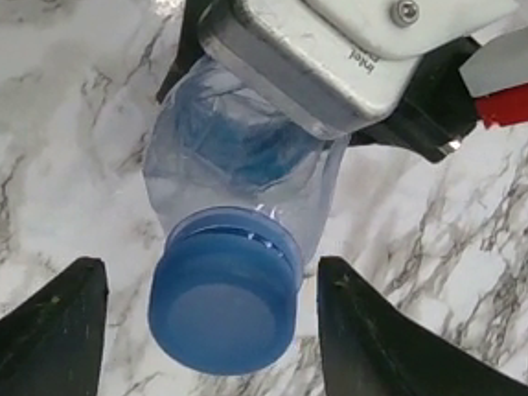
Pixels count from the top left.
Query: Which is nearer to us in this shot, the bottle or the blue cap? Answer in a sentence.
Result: Comparing the bottle and the blue cap, the smaller distance from the camera belongs to the blue cap.
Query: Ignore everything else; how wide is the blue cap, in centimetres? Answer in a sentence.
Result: Side to side, the width of the blue cap is about 3 centimeters.
